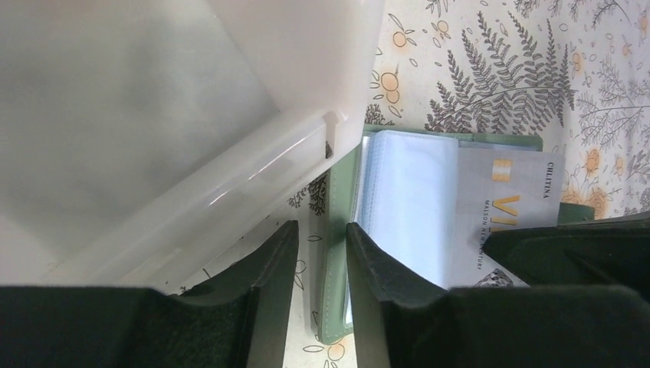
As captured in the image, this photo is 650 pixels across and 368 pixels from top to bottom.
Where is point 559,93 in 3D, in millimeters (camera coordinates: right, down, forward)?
(174, -70, 243)

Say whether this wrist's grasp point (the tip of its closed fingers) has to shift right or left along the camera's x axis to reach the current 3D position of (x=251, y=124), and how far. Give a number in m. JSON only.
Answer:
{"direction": "left", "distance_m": 0.030}

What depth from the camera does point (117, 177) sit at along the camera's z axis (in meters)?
0.119

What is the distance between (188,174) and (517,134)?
207mm

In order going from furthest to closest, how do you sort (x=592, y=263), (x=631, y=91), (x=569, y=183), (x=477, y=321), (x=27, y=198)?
(x=631, y=91) → (x=569, y=183) → (x=592, y=263) → (x=27, y=198) → (x=477, y=321)

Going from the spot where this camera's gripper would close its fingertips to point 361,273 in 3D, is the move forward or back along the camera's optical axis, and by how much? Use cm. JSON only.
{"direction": "back", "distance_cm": 5.0}

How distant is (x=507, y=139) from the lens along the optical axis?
0.693 ft

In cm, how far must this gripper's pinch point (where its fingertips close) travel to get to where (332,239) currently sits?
1.1

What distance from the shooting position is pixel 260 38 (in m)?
0.125

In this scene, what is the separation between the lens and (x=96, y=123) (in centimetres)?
11.5

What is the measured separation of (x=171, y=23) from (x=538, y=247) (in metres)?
0.190

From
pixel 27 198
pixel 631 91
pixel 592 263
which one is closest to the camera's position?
pixel 27 198

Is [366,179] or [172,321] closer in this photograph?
[172,321]

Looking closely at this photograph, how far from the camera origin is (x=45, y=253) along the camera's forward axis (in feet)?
0.362

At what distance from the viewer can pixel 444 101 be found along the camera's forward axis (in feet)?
0.626

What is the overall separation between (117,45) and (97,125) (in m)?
0.030

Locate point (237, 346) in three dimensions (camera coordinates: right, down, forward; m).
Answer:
(-0.017, 0.031, 0.063)

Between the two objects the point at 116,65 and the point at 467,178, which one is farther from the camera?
the point at 467,178

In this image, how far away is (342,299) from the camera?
16.3 cm

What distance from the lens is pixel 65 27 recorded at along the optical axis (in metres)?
0.110

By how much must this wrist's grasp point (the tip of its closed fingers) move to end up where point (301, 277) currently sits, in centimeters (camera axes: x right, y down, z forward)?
(-1.0, 2.4, 0.6)

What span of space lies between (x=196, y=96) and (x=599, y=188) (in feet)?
1.044

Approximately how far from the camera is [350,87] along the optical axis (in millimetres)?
102

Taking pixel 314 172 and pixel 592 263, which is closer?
pixel 314 172

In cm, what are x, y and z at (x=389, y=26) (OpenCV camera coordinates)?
(3.3, -8.4, 17.1)

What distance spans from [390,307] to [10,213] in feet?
0.405

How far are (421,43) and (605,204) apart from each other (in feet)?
0.762
